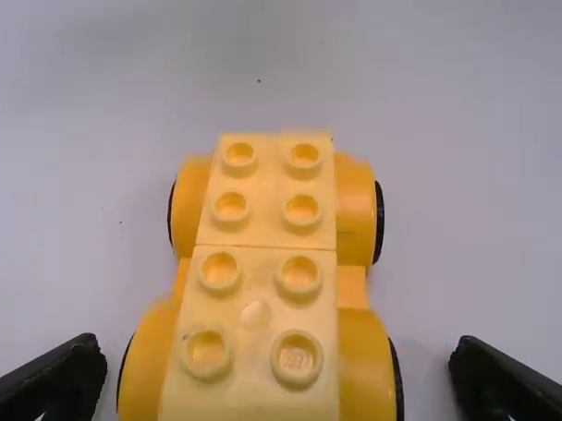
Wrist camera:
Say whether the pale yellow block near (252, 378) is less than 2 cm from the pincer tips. nope
